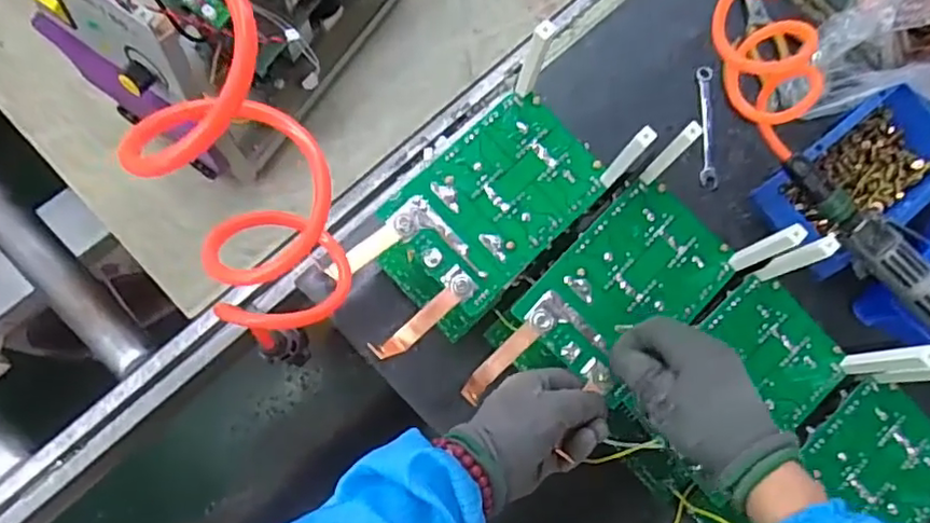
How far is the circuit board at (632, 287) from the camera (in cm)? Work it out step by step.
Opposite edges: (695, 215), (558, 358)
True size across the line of sight ≈ 15.9 cm
Apparent size = √((695 − 558)² + (358 − 215)²) = 198 px
Focal length ≈ 630 px
Depth = focal length × true size ÷ apparent size = 630 × 15.9 ÷ 198 = 50.6 cm
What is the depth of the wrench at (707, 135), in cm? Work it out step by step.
Opposite edges: (704, 66), (708, 189)
True size across the line of sight ≈ 13.1 cm
Apparent size = √((708 − 704)² + (189 − 66)²) = 123 px
Depth = focal length × true size ÷ apparent size = 630 × 13.1 ÷ 123 = 67.1 cm
